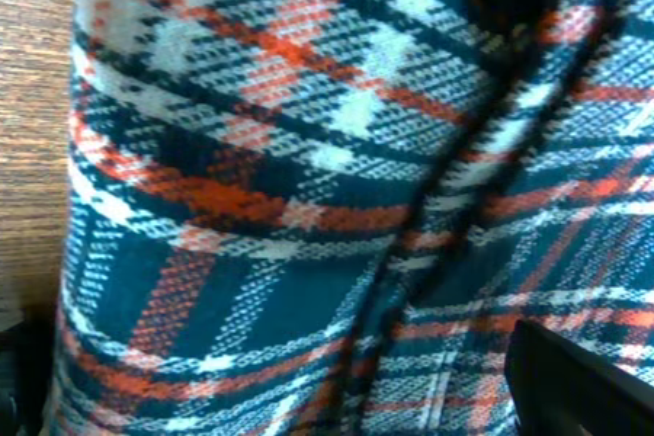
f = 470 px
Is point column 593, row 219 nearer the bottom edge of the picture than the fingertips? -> no
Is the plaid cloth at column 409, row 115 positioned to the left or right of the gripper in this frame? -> right
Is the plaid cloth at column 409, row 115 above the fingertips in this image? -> yes
